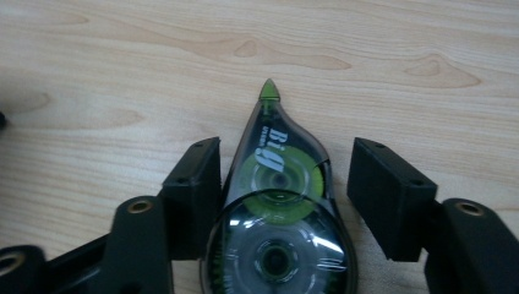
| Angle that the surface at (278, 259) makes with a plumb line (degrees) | 88° |
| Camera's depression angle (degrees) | 60° |
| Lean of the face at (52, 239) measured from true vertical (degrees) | 90° |
